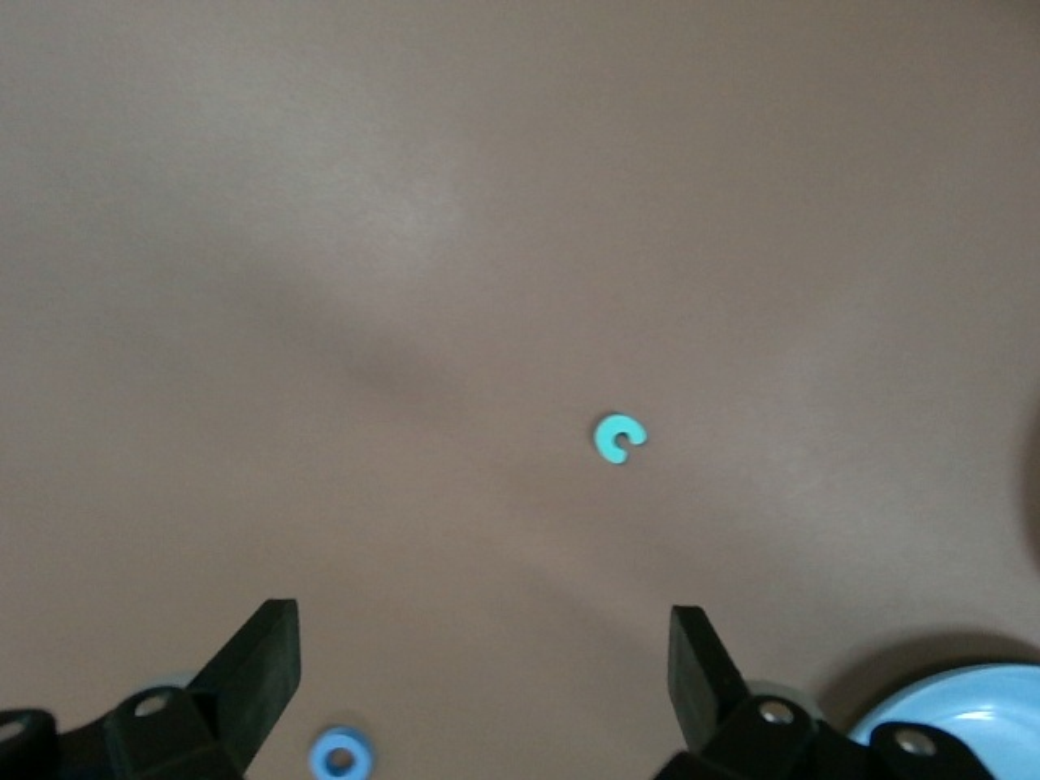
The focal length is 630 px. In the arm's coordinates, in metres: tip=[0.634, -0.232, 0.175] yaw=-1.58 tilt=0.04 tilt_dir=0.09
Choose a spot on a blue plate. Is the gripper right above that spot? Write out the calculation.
Blue plate: at (987, 706)
Spot straight below the gripper: (508, 497)
Error right in the picture ≈ 0.260 m
Error up in the picture ≈ -0.122 m
Picture right, in the arm's axes = (cos(yaw), sin(yaw)) = (cos(-1.58), sin(-1.58)) = (-0.009, -1.000)
Picture up, in the arm's axes = (-sin(yaw), cos(yaw)) = (1.000, -0.009)
Move = error right · picture right + error up · picture up = 0.260 · (-0.009, -1.000) + (-0.122) · (1.000, -0.009) = (-0.124, -0.259) m
New position = tip + move = (0.634, -0.232) + (-0.124, -0.259) = (0.510, -0.491) m
Distance to move = √((-0.124)² + (-0.259)²) = 0.287 m
Lined up (within 0.02 m)? 0.287 ≥ 0.02, so no
